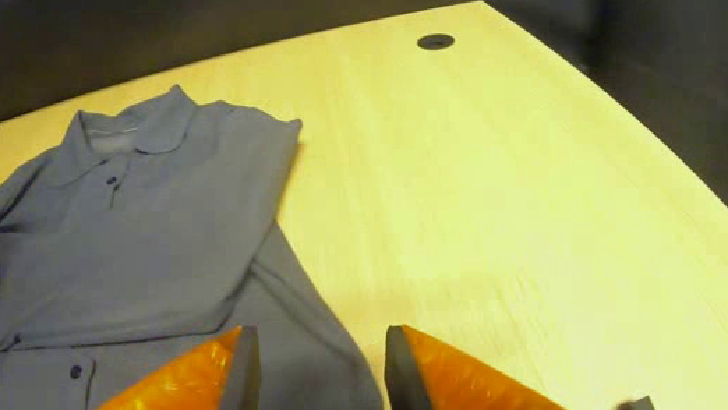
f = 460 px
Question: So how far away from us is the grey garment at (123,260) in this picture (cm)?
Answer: about 35.2 cm

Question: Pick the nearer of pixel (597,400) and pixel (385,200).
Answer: pixel (597,400)

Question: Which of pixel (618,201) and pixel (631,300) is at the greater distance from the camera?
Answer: pixel (618,201)

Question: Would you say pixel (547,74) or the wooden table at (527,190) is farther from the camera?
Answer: pixel (547,74)

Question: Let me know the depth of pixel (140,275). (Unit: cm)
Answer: about 33.5 cm

